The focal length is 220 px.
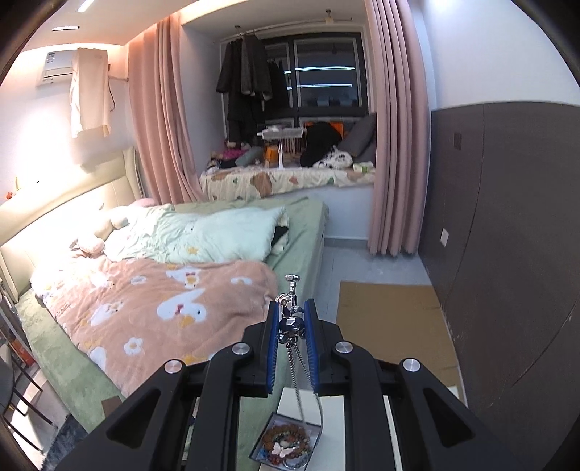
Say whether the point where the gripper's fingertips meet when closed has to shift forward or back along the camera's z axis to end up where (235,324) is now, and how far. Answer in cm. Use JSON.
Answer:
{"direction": "forward", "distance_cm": 47.7}

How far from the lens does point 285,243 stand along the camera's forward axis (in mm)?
1066

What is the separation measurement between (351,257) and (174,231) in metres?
1.347

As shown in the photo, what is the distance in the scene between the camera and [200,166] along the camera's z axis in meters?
2.004

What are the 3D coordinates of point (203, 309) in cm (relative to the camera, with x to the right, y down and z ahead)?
(-25.1, 17.8, 59.9)

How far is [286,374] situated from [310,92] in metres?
2.714

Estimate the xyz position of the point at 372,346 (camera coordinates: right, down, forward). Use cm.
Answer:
(43.5, 51.6, 103.2)

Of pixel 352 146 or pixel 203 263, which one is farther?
pixel 352 146

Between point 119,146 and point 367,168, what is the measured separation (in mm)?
2510

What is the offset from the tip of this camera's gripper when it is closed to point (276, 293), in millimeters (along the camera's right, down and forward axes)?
(-48, 119, 625)

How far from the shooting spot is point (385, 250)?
167.5 centimetres

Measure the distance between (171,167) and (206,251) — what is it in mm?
1371

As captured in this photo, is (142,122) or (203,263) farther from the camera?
(142,122)

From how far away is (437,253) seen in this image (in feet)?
4.293

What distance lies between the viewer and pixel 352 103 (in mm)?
2114

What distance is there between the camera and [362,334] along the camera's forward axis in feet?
3.641

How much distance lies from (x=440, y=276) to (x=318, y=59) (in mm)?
2638

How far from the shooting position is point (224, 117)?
7.650 feet

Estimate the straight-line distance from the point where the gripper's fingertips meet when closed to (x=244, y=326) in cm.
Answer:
54.5

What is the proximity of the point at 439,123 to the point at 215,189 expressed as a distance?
1.928 metres

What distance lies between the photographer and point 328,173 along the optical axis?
5.486ft

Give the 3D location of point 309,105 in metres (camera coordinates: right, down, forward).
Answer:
(0.223, -1.663, 2.216)

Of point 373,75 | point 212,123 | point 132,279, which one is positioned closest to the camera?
point 132,279

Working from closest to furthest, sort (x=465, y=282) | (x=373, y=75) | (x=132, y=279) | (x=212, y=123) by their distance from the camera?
(x=132, y=279)
(x=465, y=282)
(x=373, y=75)
(x=212, y=123)

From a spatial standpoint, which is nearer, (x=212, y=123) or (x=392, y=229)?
(x=392, y=229)

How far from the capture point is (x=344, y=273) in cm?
161.4

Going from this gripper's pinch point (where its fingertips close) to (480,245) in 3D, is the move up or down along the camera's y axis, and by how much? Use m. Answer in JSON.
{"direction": "up", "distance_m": 0.052}
